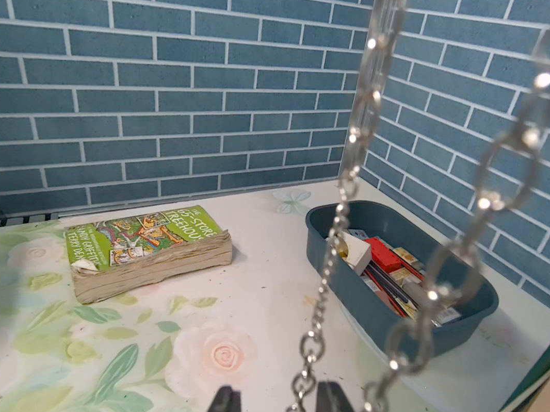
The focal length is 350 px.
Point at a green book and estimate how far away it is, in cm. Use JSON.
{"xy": [126, 253], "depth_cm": 44.2}
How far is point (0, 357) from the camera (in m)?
0.340
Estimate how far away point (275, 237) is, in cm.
57.7
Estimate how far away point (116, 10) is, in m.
0.525
